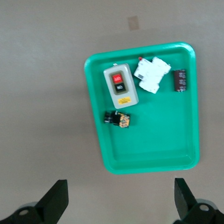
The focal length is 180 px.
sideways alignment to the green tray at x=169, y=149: right by 11.2 centimetres
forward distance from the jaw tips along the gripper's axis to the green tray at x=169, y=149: 34.5 centimetres
